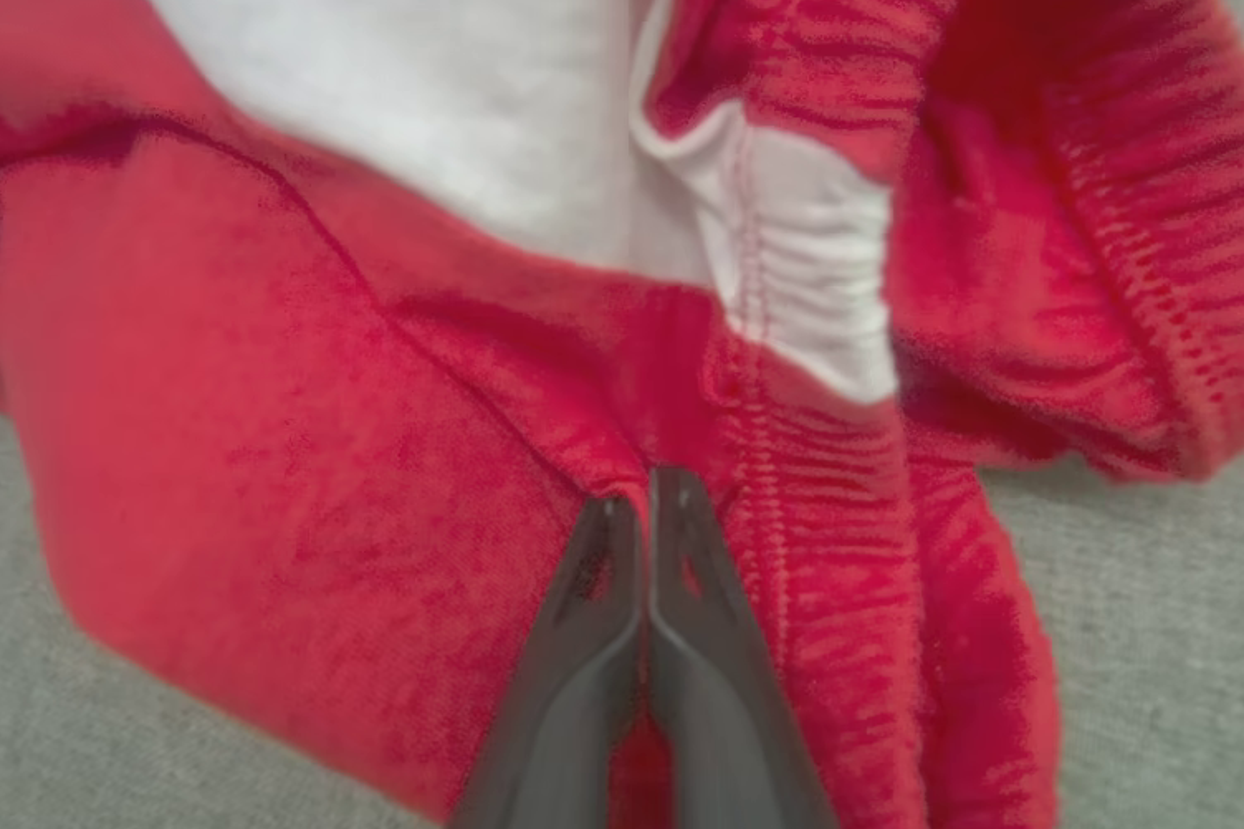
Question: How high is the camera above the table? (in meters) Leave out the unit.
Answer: 0.104

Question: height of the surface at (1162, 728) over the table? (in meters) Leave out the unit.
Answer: 0.000

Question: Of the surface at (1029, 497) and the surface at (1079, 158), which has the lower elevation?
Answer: surface at (1029, 497)

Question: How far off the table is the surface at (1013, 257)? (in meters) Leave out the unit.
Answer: 0.016

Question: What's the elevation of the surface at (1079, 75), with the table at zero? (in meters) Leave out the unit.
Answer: 0.028

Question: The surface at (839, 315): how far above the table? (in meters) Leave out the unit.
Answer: 0.024

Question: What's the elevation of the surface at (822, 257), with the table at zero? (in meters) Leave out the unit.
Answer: 0.028

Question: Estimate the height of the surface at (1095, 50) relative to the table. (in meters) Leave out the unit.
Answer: 0.030

